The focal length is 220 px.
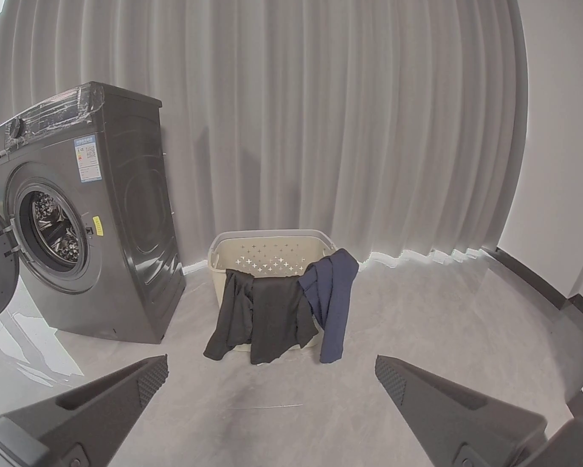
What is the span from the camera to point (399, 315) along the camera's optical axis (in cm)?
91.5

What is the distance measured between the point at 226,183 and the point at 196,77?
523mm

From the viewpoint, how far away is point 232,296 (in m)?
0.55

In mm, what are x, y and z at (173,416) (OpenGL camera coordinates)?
(-326, -523, -452)

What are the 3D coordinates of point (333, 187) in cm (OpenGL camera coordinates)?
(21.5, 23.3, -112.1)

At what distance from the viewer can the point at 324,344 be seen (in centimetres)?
61.0

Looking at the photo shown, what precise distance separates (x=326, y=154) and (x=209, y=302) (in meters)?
0.90

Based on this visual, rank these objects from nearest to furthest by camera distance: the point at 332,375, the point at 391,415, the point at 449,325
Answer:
1. the point at 391,415
2. the point at 332,375
3. the point at 449,325

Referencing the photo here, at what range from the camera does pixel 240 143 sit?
3.339 feet

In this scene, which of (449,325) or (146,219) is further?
(449,325)

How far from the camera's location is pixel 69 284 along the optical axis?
1.698 feet

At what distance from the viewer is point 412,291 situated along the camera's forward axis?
1076 mm

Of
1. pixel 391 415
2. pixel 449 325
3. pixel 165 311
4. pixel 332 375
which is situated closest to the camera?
pixel 391 415

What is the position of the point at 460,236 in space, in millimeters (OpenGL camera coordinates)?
(1221, -6, -1401)

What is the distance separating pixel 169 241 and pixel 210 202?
0.970ft

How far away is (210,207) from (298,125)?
566mm

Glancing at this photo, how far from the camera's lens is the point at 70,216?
17.32 inches

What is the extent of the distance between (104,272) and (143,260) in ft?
0.43

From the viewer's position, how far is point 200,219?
3.693 feet

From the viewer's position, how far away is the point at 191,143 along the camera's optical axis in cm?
97.0

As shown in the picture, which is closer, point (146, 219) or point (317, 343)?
point (146, 219)

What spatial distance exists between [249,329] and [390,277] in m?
0.93

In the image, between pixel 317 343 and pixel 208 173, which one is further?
pixel 208 173
